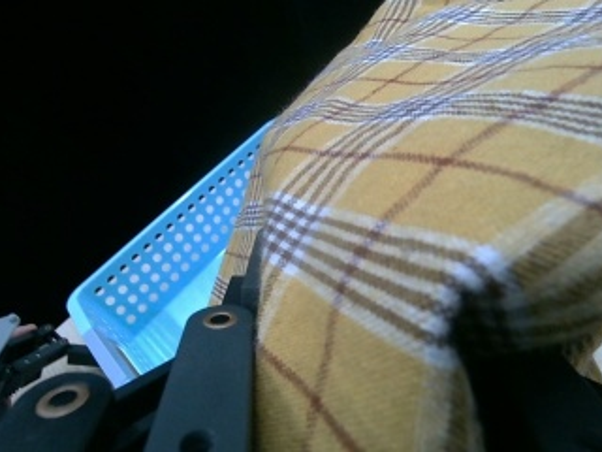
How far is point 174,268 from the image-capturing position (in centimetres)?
43.3

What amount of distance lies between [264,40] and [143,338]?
81.6cm

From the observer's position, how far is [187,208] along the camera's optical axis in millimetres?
431

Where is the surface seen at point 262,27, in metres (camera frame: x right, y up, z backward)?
(-0.093, 0.479, -0.983)

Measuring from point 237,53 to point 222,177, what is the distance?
659mm

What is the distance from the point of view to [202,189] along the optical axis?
0.439 meters

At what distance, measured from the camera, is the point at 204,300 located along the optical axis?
1.388ft

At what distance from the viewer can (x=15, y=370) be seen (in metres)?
0.352

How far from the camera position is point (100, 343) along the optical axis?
0.314 m

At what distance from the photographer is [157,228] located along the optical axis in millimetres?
414

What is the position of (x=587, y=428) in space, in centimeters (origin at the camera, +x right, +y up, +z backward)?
(3.8, -2.7, -5.4)

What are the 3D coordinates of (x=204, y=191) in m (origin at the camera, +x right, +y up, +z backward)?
(-0.104, 0.037, -0.440)

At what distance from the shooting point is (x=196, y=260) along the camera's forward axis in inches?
17.67

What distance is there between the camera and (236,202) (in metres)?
0.468
